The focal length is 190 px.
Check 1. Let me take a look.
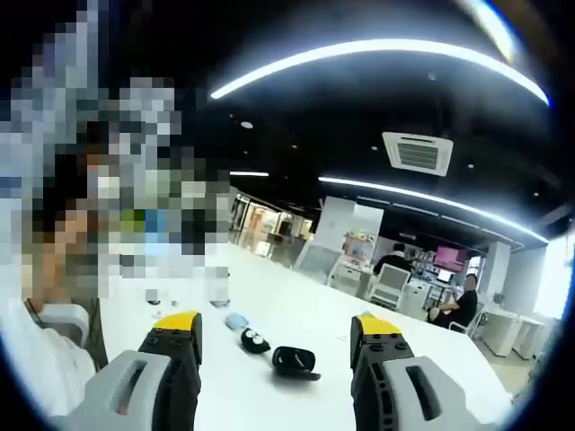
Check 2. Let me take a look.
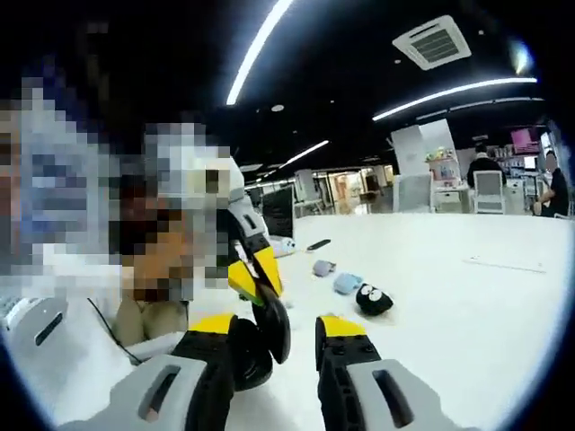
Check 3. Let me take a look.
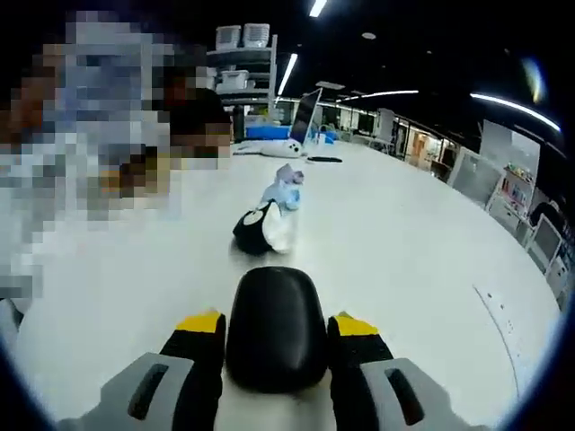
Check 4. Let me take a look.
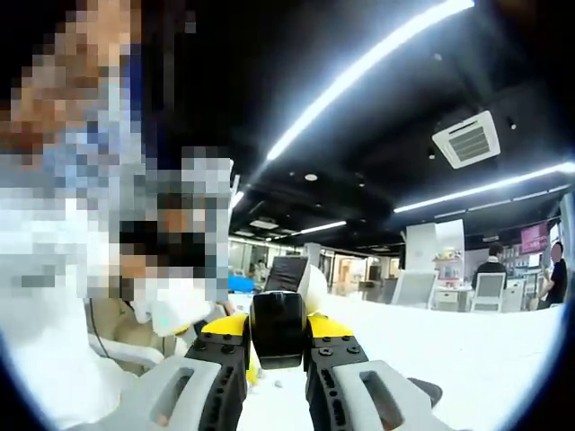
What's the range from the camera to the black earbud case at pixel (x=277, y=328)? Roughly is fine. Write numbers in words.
nine centimetres
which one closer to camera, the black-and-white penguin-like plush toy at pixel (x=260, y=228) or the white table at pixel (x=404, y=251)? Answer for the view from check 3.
the black-and-white penguin-like plush toy
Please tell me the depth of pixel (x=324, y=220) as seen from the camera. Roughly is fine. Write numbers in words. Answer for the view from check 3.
twenty-five centimetres
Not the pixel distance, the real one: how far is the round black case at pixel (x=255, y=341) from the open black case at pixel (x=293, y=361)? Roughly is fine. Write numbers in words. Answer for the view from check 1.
nine centimetres
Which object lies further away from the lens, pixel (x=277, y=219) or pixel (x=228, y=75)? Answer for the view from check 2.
pixel (x=228, y=75)
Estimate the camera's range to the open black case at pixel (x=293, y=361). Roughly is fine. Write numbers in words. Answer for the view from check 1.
thirty-one centimetres
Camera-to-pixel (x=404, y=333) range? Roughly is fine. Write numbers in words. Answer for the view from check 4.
forty-six centimetres
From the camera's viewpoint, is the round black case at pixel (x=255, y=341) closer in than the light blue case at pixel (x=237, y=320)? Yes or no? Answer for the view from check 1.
yes
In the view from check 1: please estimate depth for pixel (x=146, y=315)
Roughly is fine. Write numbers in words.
thirty-two centimetres
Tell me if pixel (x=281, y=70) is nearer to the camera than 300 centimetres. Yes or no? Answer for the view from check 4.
yes
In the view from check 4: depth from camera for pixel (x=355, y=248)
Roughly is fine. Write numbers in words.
five hundred sixty-eight centimetres
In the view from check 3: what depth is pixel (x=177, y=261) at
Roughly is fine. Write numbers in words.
sixteen centimetres
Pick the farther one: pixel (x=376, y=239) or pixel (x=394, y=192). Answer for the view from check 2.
pixel (x=394, y=192)
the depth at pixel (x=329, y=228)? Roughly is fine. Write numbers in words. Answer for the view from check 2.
one hundred five centimetres
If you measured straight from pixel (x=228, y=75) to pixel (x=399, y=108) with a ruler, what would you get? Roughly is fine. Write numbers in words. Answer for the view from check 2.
three hundred twenty-one centimetres
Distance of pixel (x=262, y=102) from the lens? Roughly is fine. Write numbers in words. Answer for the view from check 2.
two hundred fifty-six centimetres
